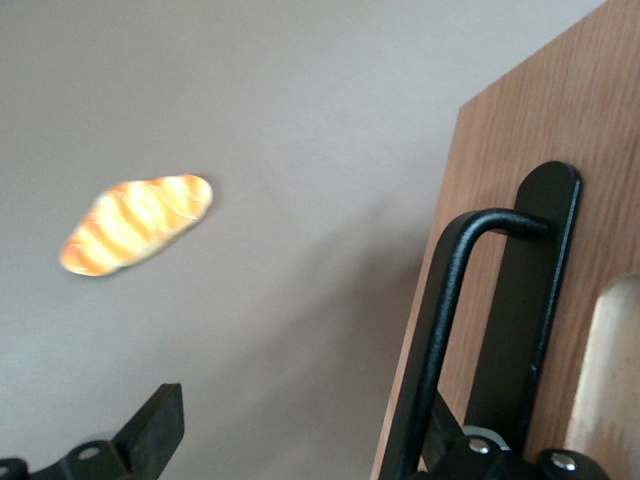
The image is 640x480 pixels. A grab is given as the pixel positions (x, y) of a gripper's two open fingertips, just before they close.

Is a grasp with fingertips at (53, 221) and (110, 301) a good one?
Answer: No

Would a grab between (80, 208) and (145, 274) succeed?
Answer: Yes

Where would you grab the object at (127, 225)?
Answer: [[107, 181], [169, 256]]

